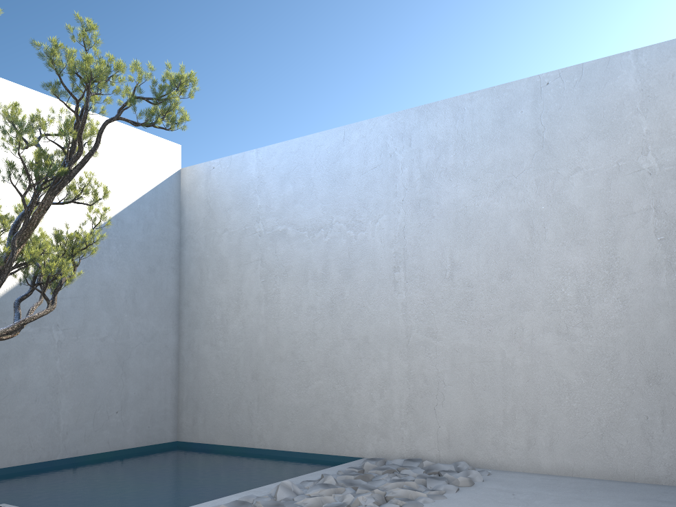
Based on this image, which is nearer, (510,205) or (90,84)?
(90,84)

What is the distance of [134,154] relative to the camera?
5853 mm

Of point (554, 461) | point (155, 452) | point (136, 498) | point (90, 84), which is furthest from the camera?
point (155, 452)

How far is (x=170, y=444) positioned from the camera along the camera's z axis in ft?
18.9

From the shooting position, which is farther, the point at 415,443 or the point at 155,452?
the point at 155,452

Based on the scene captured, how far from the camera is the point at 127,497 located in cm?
362

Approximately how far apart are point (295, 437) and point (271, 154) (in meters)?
2.55

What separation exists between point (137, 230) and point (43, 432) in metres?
1.99

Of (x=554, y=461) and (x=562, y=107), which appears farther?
(x=562, y=107)

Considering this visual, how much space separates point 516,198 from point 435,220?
0.62 metres

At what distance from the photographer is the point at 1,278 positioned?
112 inches

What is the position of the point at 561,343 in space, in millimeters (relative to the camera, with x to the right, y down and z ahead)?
(1489, 601, 4019)

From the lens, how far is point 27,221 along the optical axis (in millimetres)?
2980

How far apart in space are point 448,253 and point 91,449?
11.2 feet

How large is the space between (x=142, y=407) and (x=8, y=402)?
1.26 metres

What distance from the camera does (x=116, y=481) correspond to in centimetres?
414

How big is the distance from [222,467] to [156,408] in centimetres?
137

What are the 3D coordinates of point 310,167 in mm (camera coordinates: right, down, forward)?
(-244, -747, 5396)

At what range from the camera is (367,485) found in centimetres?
353

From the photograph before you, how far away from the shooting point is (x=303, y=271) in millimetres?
5286

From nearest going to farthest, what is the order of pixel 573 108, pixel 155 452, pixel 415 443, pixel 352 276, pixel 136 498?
pixel 136 498 → pixel 573 108 → pixel 415 443 → pixel 352 276 → pixel 155 452

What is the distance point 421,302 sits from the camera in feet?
15.2

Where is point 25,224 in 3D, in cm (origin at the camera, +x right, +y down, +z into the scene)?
(-152, -14, 297)
